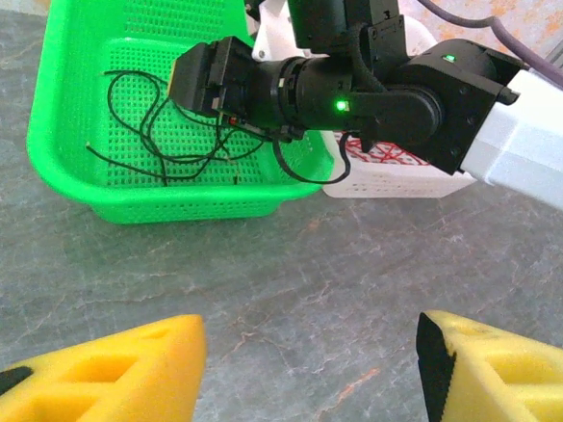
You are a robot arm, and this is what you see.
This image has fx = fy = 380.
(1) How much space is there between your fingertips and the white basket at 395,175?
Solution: 31.3 cm
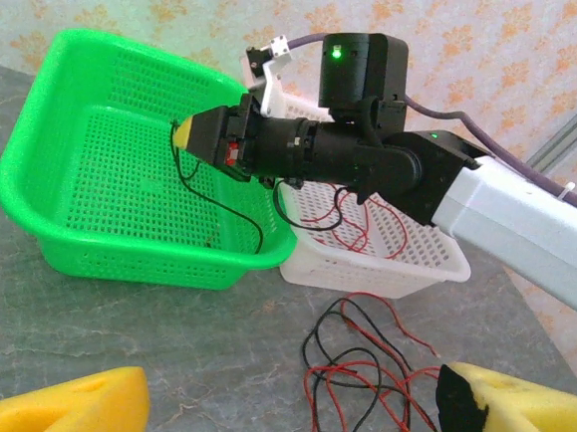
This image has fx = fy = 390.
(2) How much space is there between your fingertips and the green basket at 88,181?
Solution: 44.0 cm
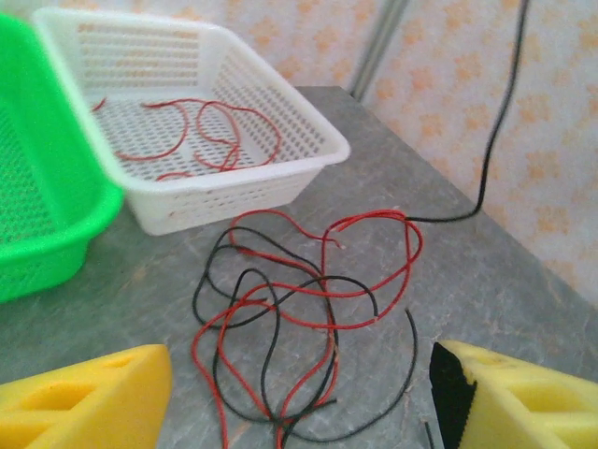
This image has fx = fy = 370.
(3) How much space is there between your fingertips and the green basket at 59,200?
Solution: 36.4 cm
